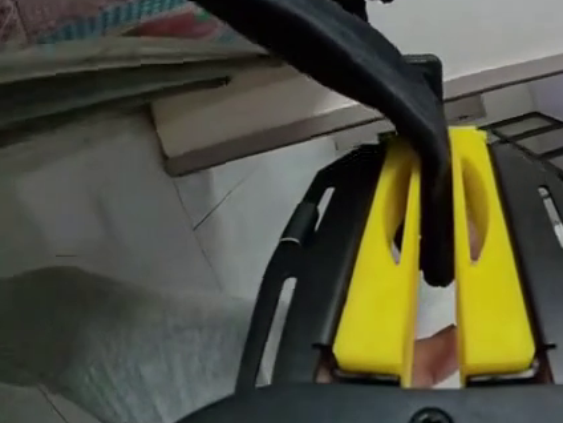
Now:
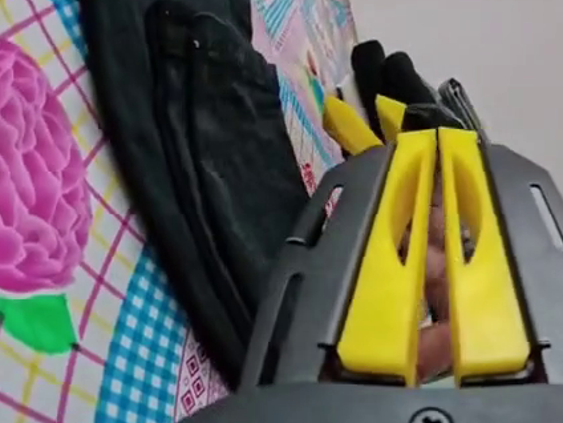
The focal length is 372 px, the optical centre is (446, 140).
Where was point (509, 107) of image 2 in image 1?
out of view
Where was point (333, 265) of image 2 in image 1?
on the gripper
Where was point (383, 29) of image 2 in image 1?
out of view
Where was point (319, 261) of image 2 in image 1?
on the gripper
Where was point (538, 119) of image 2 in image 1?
out of view
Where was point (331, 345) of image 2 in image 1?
on the gripper
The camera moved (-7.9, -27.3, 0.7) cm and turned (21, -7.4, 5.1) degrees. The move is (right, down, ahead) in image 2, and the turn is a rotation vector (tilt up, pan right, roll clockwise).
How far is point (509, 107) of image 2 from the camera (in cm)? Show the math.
Same point in image 1: out of view, so can't triangulate
Depth ≈ 127.4 cm
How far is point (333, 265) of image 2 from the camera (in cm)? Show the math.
Same point in image 1: it moves with the camera, so can't triangulate
Depth ≈ 7.7 cm
